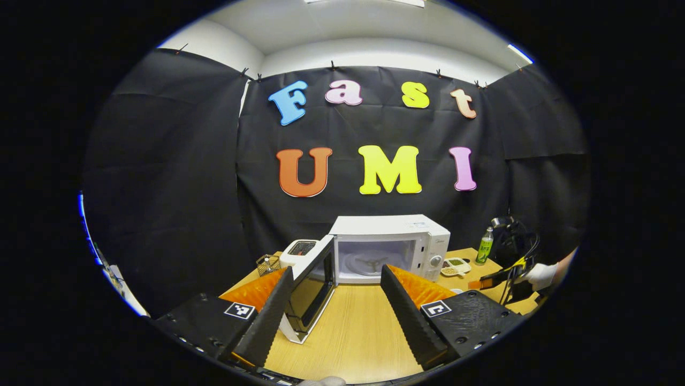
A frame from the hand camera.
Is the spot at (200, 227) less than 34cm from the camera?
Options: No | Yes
No
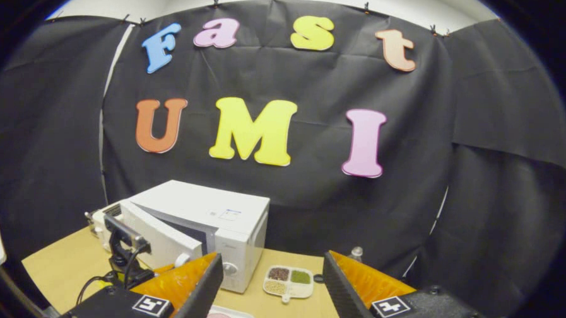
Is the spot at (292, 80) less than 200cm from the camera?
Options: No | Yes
Yes
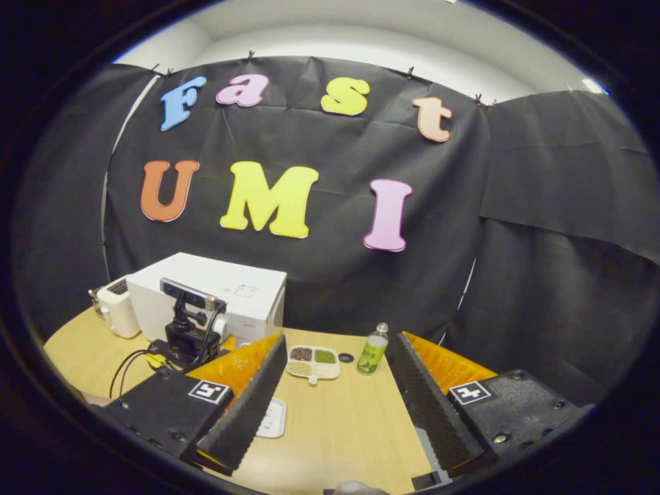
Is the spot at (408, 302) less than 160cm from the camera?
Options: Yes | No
Yes
